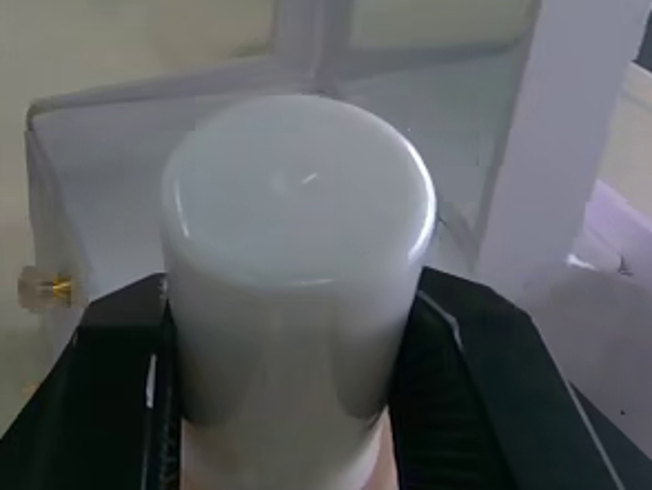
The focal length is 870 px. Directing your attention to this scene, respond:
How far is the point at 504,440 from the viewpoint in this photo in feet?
0.219

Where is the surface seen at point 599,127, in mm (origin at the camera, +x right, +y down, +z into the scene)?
(80, -35, 270)

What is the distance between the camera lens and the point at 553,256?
302mm

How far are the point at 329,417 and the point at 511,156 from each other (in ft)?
0.601

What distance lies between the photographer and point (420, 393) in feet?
0.282

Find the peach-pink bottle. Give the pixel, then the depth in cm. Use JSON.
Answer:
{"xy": [289, 417], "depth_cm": 8.7}

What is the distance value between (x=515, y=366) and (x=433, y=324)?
1.1 cm

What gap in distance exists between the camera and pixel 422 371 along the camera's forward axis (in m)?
0.086

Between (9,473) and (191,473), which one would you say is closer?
(9,473)

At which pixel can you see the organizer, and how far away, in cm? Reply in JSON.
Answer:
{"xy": [553, 147], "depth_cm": 26.6}

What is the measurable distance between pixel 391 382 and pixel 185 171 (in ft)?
0.103

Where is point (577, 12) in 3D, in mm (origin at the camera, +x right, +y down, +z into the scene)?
(66, -62, 240)

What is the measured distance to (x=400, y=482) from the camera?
0.292ft

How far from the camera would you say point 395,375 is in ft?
0.305

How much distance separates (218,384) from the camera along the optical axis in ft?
0.282

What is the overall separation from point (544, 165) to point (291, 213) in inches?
7.91

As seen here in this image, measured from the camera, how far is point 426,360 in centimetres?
8.5

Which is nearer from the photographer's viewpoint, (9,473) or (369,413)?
(9,473)

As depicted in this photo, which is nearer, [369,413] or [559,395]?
[559,395]
